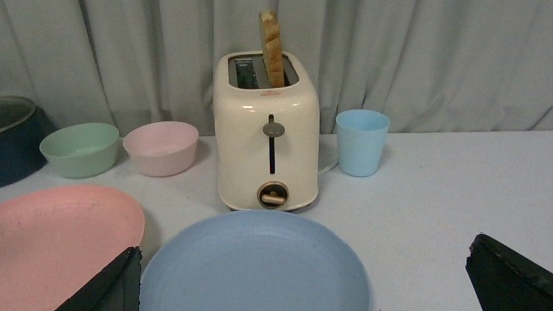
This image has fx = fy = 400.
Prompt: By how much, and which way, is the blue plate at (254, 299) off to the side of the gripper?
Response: Left: 11 millimetres.

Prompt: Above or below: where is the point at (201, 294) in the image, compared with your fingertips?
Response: Below.

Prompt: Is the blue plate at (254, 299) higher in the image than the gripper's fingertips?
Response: No.

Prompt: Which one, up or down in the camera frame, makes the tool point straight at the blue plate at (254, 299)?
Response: Down.

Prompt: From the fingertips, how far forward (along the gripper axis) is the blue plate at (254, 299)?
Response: About 203 millimetres.

